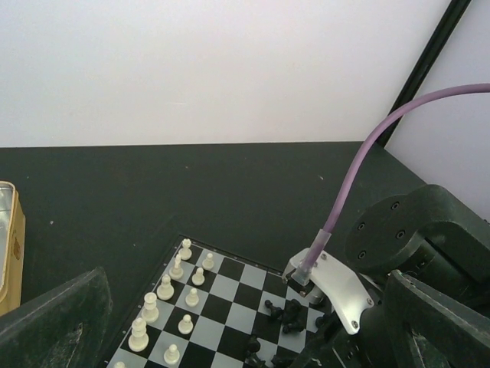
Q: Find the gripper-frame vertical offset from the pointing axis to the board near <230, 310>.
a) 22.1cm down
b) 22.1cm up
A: a)
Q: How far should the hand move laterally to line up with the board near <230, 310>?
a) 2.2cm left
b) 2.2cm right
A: a)
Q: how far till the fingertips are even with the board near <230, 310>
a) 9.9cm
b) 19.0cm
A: b)
